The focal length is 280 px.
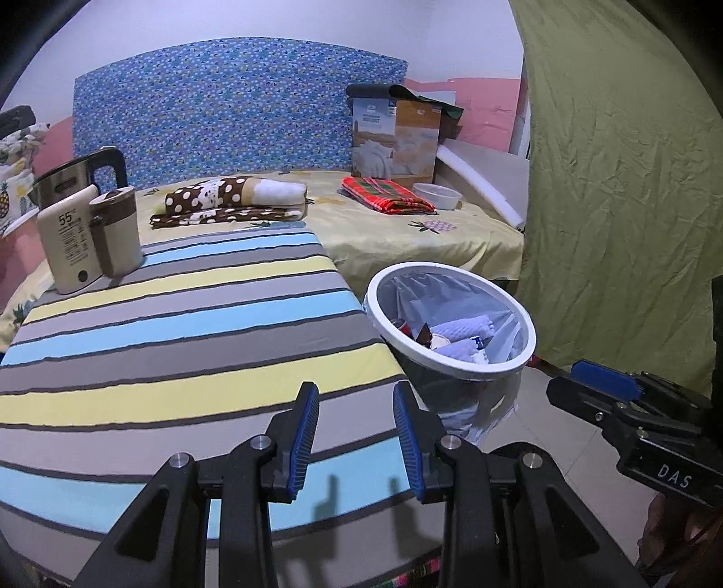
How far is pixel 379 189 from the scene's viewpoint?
1.047 m

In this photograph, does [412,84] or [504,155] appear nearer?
[504,155]

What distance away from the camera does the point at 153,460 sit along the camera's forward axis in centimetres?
14.7

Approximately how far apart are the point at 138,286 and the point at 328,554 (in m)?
0.410

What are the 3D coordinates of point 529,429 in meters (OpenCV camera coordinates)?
(0.592, 0.386, 0.776)

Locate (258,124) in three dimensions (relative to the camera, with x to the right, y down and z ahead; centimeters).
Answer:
(-51.6, -99.8, 112.2)

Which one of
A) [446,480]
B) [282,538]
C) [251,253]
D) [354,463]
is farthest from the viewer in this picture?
[251,253]

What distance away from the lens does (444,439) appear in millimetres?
78

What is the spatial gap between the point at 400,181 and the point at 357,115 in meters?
0.462

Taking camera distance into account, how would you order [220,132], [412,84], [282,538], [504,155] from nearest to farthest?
[282,538] < [504,155] < [220,132] < [412,84]

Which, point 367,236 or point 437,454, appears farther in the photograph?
point 367,236

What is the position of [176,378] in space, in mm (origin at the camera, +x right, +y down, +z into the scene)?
(-168, 56, 214)

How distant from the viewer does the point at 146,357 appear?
0.735 feet

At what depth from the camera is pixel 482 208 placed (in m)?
1.138

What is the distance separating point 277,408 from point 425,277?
1.084 ft

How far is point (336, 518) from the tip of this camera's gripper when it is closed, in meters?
0.097

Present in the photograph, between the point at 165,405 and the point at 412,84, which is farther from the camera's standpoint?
the point at 412,84

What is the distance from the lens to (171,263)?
1.230ft

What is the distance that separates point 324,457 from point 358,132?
5.060ft

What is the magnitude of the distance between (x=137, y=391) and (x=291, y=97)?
153.1cm

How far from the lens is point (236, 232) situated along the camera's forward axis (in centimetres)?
49.1

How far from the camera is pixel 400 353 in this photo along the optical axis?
0.301 metres

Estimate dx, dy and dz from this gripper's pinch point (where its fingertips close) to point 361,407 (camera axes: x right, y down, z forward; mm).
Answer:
(3, 40, 92)

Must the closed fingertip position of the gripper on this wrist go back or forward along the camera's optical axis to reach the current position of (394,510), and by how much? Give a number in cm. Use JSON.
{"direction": "forward", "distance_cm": 2.3}

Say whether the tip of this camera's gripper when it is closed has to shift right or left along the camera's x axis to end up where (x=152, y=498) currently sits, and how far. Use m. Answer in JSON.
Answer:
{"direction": "left", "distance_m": 0.055}

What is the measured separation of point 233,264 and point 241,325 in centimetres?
15.0

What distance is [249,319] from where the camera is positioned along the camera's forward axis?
0.966 feet
